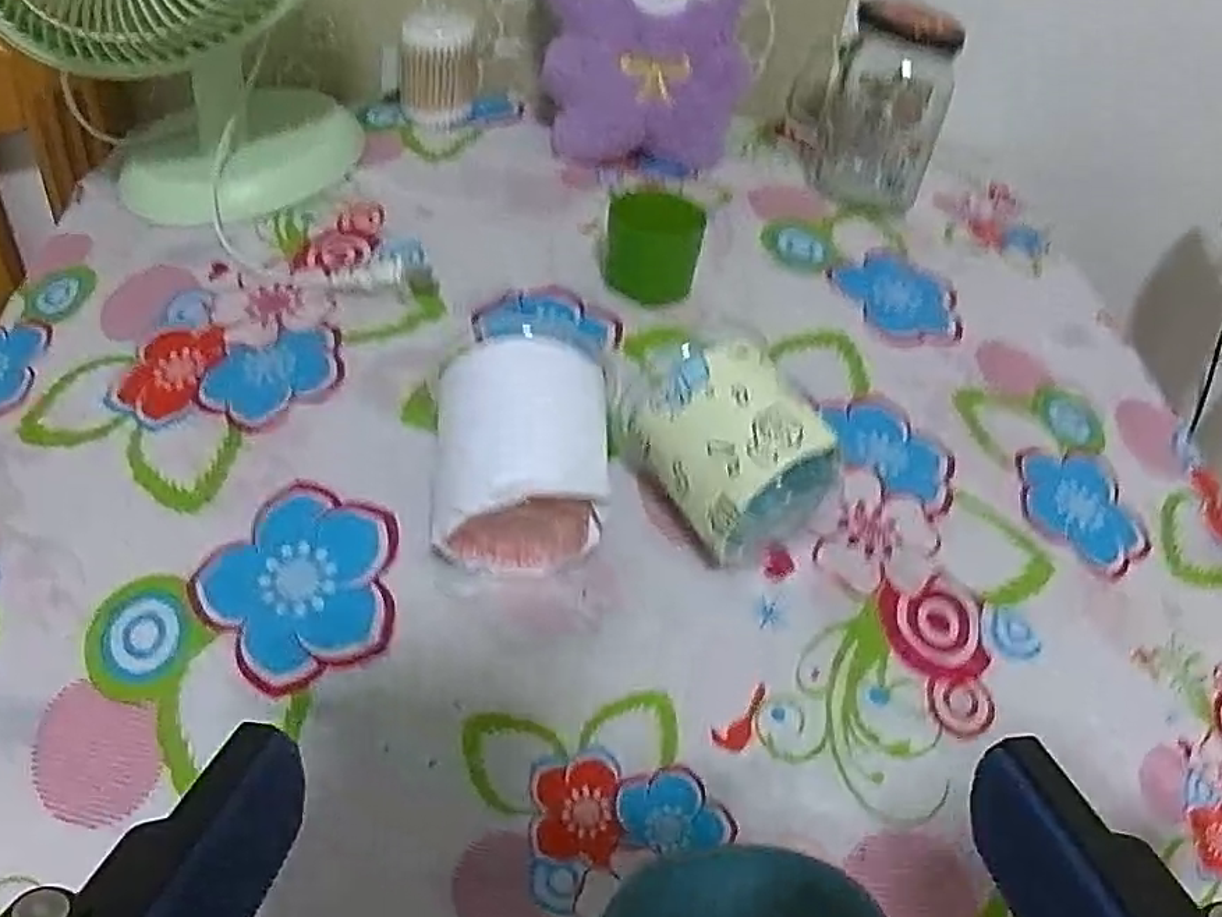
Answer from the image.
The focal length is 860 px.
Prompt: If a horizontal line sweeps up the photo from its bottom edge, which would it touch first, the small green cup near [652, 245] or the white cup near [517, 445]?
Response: the white cup

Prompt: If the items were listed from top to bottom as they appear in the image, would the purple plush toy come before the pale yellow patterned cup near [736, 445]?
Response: yes

